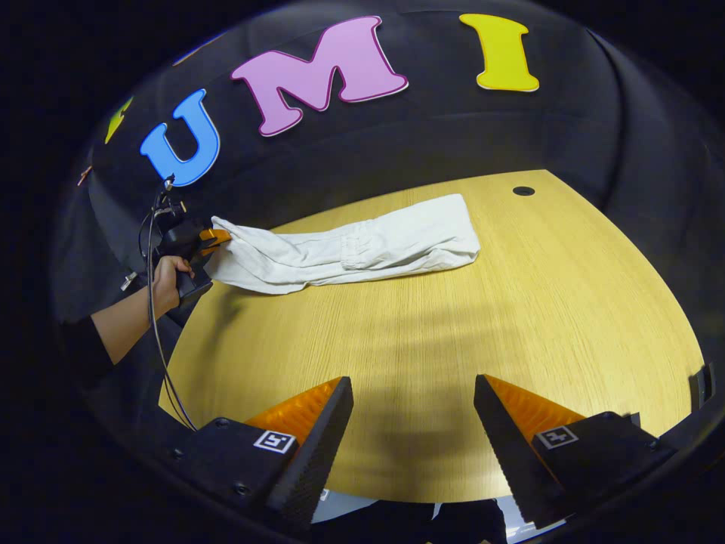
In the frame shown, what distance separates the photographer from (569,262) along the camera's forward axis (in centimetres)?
26.9

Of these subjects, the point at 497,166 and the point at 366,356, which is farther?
the point at 497,166

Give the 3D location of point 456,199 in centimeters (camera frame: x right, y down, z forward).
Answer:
(17.0, -15.6, 40.9)

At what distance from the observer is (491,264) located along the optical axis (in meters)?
0.341

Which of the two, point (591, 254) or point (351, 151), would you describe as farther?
point (351, 151)

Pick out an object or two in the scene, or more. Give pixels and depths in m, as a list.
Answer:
- trousers [348, 245]: 0.485 m

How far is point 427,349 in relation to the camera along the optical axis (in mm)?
285

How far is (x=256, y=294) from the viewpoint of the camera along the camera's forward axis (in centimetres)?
54.5

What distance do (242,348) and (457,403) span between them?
40.5 centimetres

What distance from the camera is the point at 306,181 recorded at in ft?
2.013

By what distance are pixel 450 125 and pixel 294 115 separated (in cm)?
37.1

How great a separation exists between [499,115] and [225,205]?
0.824 m

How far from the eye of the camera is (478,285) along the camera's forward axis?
32.3cm

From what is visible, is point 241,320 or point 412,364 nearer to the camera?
point 412,364

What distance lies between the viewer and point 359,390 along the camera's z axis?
277mm

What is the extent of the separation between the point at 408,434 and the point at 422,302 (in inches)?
8.24

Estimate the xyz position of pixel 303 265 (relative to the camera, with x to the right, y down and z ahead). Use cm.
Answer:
(-13.0, -1.6, 52.1)

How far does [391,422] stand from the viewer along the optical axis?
228mm
